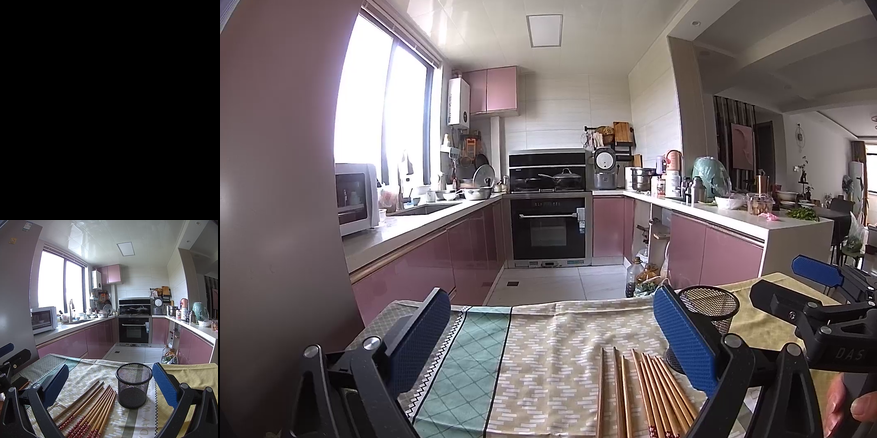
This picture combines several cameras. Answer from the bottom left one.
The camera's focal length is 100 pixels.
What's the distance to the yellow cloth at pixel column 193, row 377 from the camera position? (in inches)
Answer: about 9.9 inches
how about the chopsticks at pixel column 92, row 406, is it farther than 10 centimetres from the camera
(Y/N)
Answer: Y
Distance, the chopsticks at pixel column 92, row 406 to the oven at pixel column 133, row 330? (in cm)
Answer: about 236.8 centimetres
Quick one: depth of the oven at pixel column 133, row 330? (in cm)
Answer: about 248.5 centimetres
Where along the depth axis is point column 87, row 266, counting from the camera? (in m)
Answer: about 2.315 metres
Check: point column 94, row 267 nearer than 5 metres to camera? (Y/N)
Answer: Y
